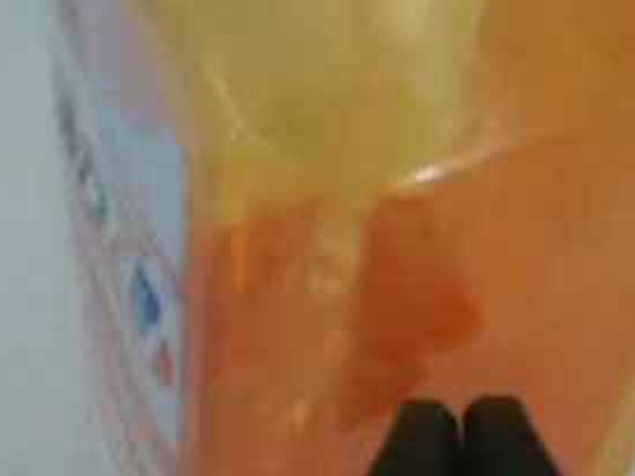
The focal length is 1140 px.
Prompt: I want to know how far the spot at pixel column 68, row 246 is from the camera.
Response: I'd say 32.9 cm.

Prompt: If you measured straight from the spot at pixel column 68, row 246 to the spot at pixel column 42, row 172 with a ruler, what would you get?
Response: The distance is about 3.1 cm.

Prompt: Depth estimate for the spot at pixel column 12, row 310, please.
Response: Approximately 31.3 cm.

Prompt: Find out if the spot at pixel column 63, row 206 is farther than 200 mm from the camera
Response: yes

